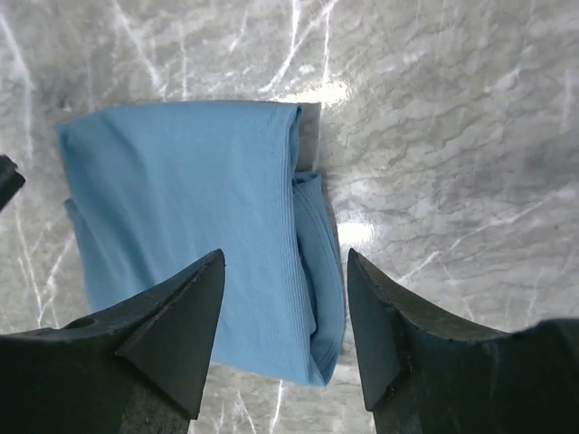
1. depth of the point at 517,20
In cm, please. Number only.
16.8
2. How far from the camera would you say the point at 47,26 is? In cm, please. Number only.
26.3
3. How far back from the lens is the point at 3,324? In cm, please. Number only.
41.5
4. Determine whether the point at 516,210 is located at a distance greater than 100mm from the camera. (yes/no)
yes
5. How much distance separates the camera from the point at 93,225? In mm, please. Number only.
277
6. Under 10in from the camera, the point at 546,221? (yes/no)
yes
